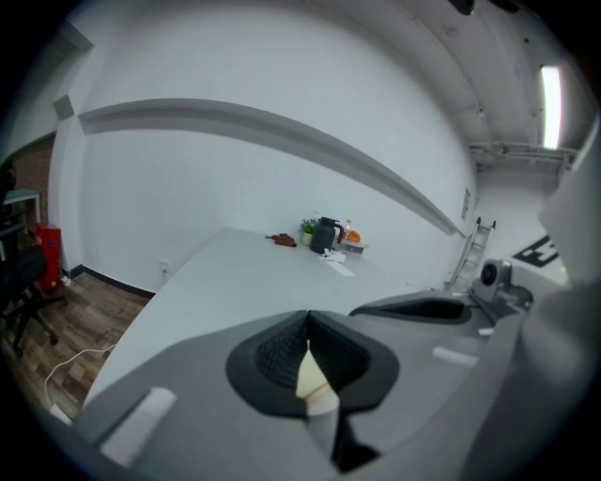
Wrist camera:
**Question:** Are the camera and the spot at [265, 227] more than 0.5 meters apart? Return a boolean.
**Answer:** True

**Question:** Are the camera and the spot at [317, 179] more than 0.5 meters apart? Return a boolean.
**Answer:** True

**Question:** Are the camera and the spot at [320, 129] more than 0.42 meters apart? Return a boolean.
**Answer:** True

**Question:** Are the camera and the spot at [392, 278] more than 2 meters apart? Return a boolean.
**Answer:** False

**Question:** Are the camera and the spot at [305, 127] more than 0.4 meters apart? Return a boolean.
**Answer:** True

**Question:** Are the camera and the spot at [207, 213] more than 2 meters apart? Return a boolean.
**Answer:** False

